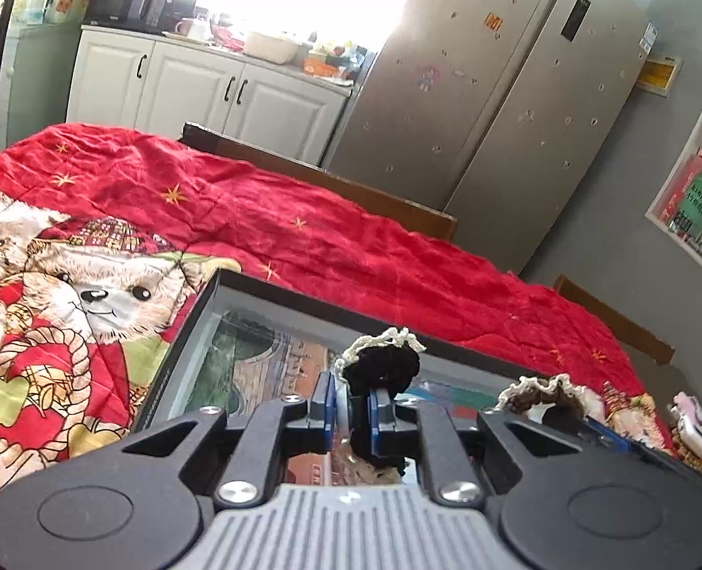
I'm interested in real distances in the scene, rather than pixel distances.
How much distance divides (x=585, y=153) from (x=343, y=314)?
4.666 ft

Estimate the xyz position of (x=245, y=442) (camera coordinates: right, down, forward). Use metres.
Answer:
(-0.023, 0.034, 0.075)

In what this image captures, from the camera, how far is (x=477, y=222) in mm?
1372

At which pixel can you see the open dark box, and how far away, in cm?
(191,323), 20.0 cm

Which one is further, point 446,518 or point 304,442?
point 304,442

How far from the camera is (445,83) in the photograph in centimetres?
108.9

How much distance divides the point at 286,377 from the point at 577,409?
0.584ft

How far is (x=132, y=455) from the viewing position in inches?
2.49

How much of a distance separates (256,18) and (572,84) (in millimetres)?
1540

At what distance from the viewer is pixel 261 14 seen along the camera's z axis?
1.564 m

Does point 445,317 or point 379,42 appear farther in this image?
point 379,42

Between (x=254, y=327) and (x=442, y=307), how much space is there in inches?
8.29

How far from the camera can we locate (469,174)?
1272 mm

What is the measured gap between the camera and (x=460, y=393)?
28.2cm

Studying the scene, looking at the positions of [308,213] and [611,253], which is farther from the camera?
[611,253]

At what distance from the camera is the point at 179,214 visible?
0.323 metres

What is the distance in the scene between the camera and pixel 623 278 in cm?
104.8

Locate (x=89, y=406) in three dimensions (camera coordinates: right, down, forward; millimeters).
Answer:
(-140, 64, 160)
